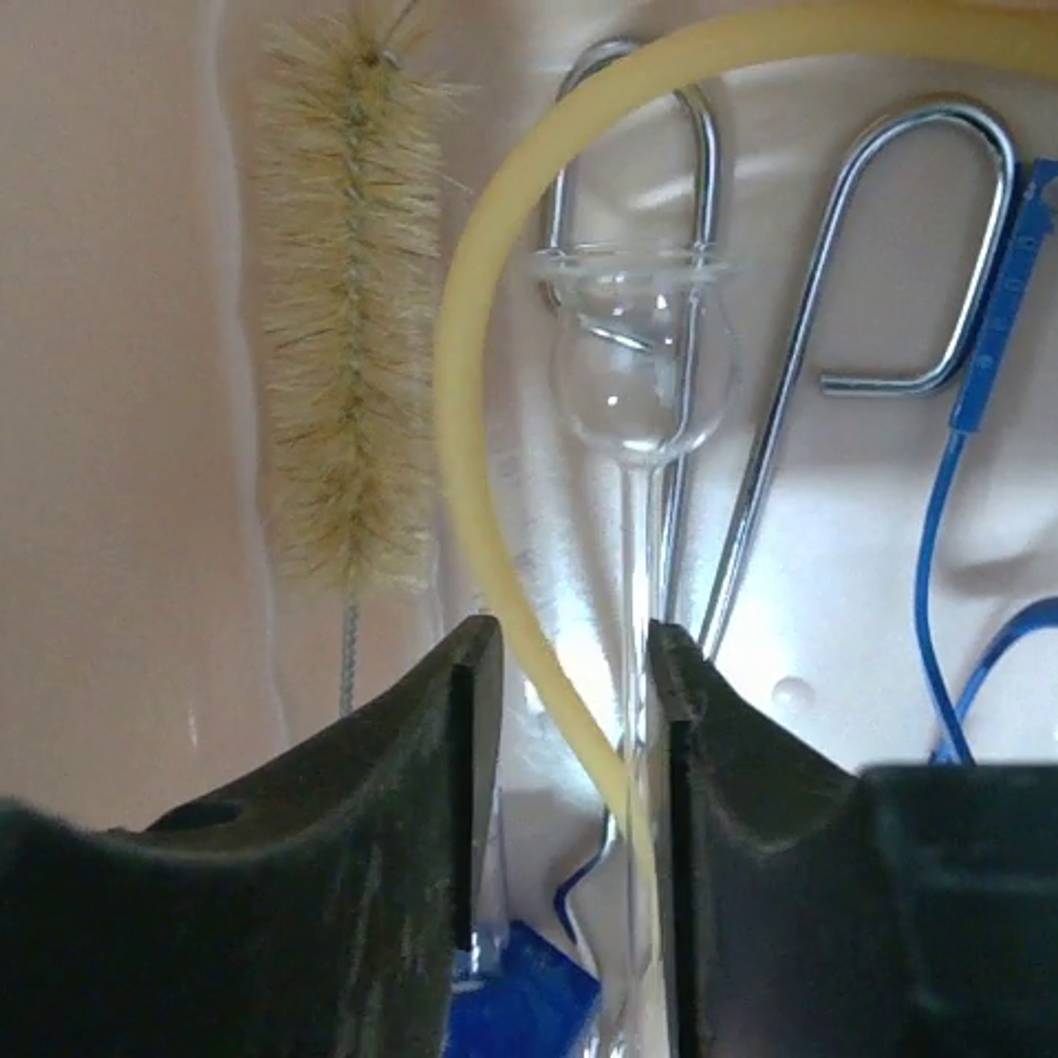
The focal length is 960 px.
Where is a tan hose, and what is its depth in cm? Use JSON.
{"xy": [1037, 45], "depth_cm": 14.2}
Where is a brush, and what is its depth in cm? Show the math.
Position in the image: (349, 111)
Edges: (255, 352), (429, 360)
Apparent size = sqrt((429 - 255)**2 + (360 - 352)**2) = 174 px
Physical size ~ 2.6 cm
Depth = focal length * physical size / apparent size = 960 * 2.6 / 174 = 14.3 cm
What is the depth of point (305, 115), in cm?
13.9
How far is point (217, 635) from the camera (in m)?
0.146
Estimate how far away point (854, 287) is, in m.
0.162
